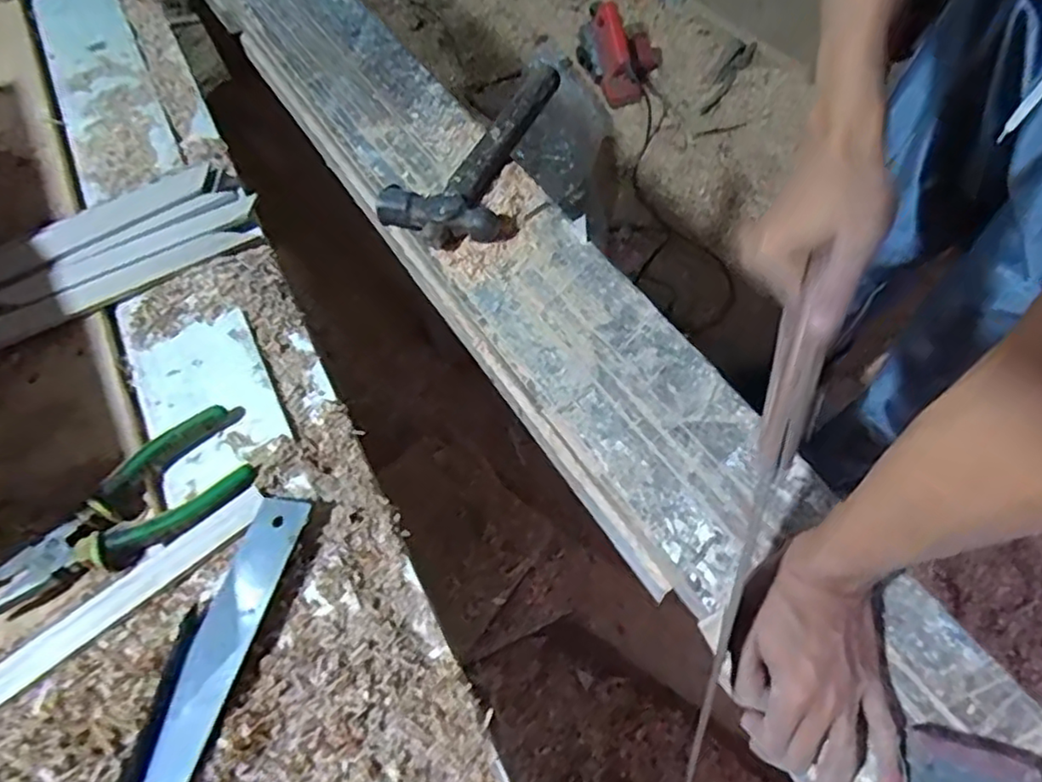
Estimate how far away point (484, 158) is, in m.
0.612
